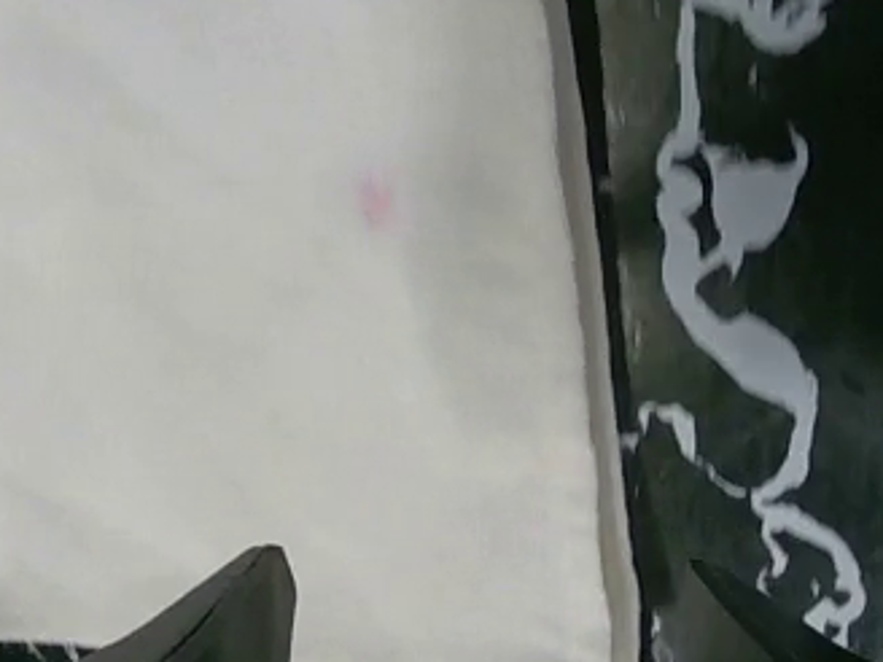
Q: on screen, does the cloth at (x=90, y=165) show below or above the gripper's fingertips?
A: above
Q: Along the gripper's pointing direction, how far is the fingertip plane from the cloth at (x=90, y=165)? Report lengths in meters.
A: ~0.10 meters
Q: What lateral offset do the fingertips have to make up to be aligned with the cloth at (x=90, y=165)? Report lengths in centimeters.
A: 8 centimeters left
